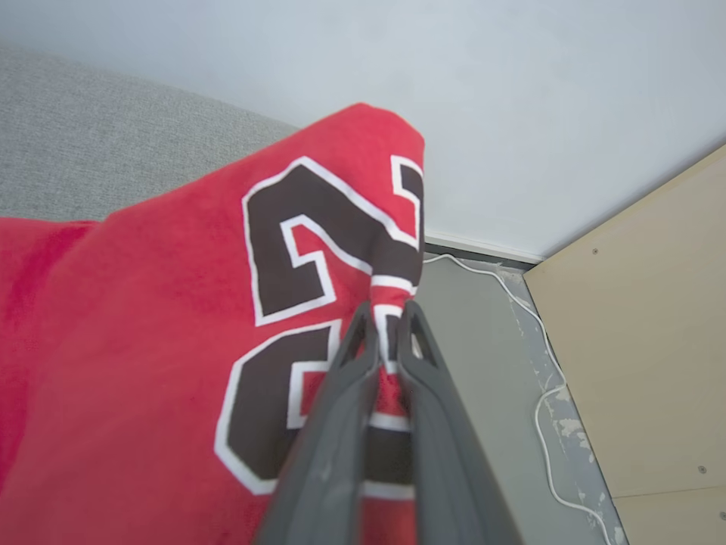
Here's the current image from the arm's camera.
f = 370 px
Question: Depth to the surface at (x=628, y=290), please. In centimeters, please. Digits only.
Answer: 75.4

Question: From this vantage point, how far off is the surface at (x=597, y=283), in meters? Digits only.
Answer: 0.816

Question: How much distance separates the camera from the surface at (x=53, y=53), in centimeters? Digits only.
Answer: 39.2

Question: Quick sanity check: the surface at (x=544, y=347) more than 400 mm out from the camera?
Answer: yes

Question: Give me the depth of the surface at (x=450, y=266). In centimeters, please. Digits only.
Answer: 88.3

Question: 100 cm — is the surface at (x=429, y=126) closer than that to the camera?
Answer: yes

